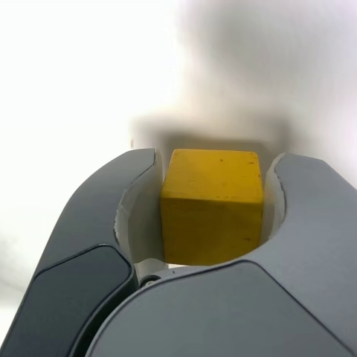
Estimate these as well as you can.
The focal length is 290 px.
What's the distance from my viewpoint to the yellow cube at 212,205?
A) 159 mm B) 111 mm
B) 111 mm
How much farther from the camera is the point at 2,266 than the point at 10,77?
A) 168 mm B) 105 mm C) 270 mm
B) 105 mm
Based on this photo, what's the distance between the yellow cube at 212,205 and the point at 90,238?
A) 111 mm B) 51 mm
B) 51 mm
